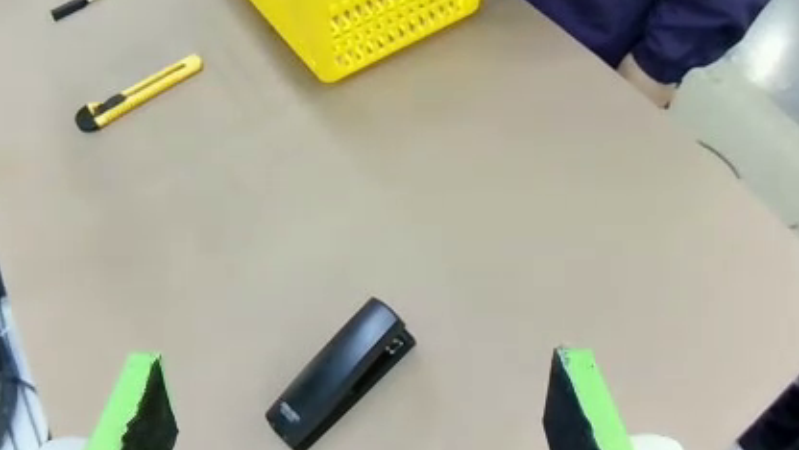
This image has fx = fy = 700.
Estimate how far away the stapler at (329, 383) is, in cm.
47.4
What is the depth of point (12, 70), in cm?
76.1
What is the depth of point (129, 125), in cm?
67.7
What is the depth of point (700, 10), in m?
0.70
